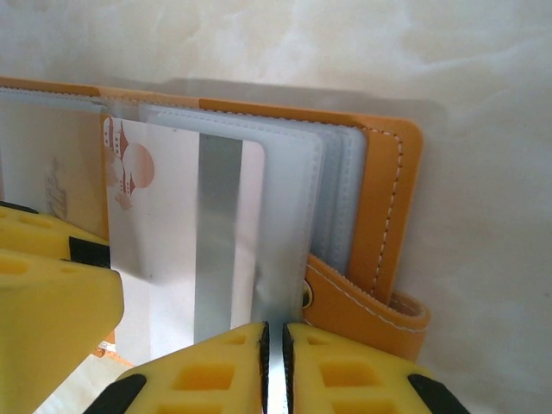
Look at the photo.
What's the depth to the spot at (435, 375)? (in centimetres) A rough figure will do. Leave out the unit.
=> 8
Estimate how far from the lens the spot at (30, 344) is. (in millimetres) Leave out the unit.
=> 71
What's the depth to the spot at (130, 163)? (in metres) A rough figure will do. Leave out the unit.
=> 0.10
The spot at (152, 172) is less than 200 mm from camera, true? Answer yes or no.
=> yes
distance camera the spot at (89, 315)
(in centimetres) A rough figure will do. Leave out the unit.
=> 9
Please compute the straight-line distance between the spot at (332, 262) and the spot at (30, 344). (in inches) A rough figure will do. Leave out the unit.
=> 3
